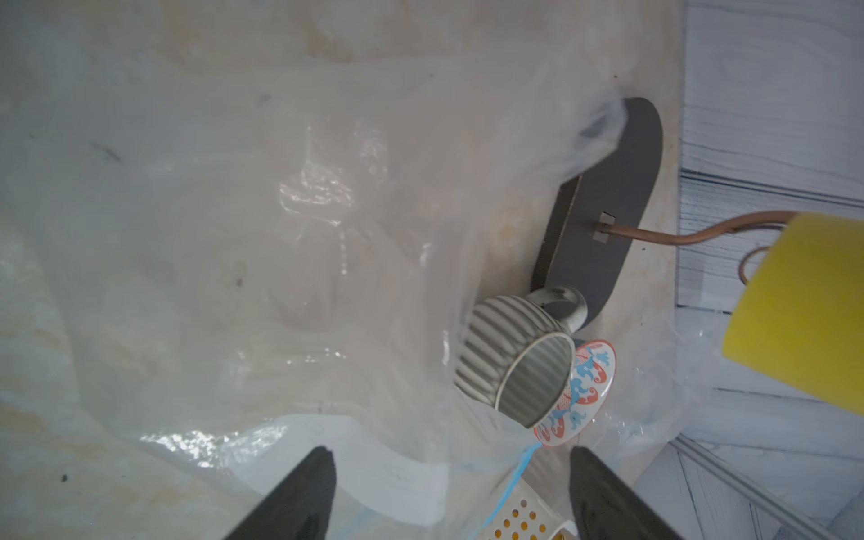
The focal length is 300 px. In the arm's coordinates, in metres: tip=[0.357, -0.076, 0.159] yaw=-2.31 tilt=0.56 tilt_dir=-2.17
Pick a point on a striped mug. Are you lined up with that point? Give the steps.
Striped mug: at (514, 358)
Going straight down, the gripper lands at: (334, 294)
Gap right in the picture ≈ 0.098 m
Gap up in the picture ≈ -0.041 m
Picture right, in the arm's axes = (cos(yaw), sin(yaw)) = (cos(-2.31), sin(-2.31)) = (-0.674, -0.739)
Picture up, in the arm's axes = (-sin(yaw), cos(yaw)) = (0.739, -0.674)
Move = gap right · picture right + gap up · picture up = 0.098 · (-0.674, -0.739) + (-0.041) · (0.739, -0.674) = (-0.096, -0.045) m
Goal = tip + move = (0.357, -0.076) + (-0.096, -0.045) = (0.261, -0.121) m
Length of the move = √((-0.096)² + (-0.045)²) = 0.106 m
Lined up (within 0.02 m)? 0.106 ≥ 0.02, so no
